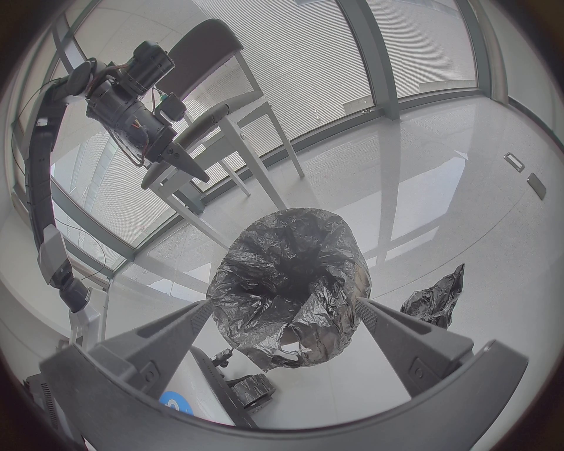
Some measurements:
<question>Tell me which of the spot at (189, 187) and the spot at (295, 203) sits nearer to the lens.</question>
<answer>spot at (295, 203)</answer>
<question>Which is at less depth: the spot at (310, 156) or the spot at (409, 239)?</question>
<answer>spot at (409, 239)</answer>
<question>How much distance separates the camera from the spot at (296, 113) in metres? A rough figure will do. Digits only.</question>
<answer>0.81</answer>
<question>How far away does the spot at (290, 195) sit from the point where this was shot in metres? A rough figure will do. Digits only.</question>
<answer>0.69</answer>
